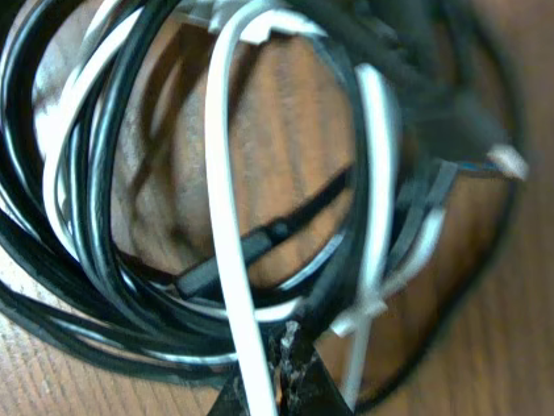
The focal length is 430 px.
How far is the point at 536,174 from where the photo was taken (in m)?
0.130

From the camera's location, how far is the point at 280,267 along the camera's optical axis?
0.127 metres

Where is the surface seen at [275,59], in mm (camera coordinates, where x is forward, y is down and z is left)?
(117, -40, 0)

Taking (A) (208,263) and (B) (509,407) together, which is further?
(B) (509,407)

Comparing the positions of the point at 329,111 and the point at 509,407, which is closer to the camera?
the point at 329,111

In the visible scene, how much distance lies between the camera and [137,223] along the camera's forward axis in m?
0.122

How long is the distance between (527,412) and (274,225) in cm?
11.1

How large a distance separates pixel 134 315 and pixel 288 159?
0.195ft

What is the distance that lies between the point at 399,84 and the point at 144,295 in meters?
0.081

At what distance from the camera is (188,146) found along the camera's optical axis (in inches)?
4.70

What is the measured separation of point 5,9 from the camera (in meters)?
0.105

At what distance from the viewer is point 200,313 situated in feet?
0.384

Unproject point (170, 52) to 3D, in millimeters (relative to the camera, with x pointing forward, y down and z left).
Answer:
(114, -42, 29)

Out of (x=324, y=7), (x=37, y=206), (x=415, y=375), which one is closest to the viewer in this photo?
(x=324, y=7)

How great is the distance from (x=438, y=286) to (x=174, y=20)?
0.359 feet

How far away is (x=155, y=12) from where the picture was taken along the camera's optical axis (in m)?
0.103

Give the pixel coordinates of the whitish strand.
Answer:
(229, 219)

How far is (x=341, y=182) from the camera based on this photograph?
124mm
